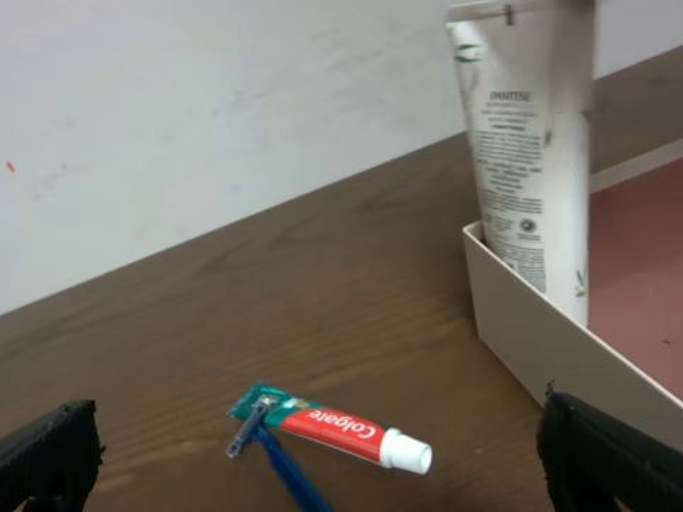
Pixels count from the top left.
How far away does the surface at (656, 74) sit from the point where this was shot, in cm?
64.9cm
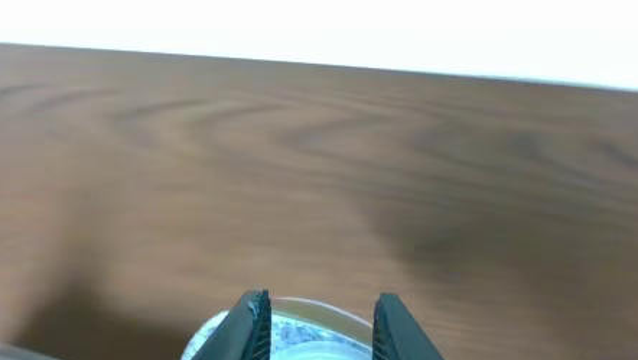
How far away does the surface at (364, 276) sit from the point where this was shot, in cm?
40.8cm
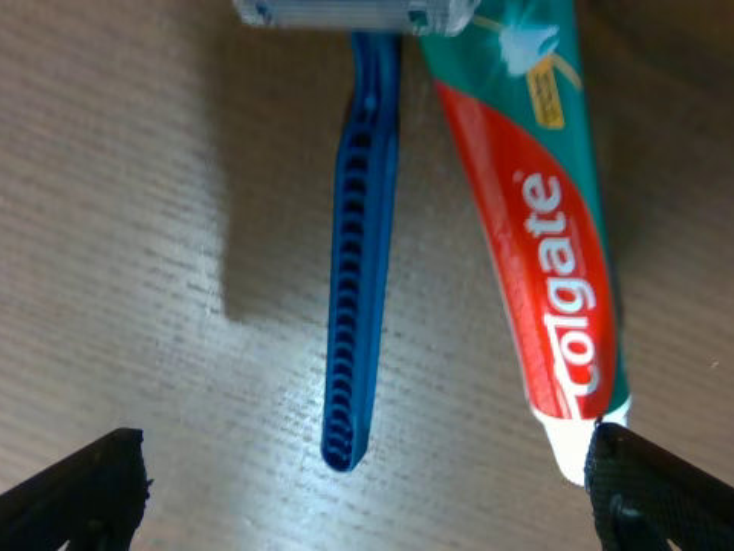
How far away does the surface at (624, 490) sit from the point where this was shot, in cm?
8.3cm
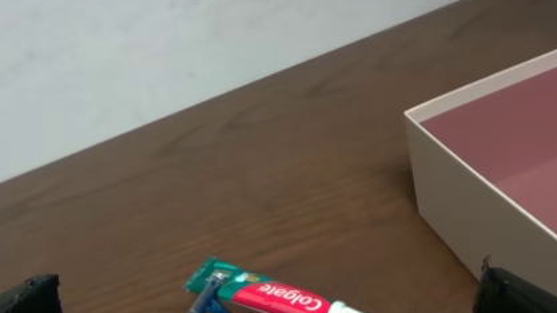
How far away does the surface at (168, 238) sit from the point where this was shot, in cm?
39.3cm
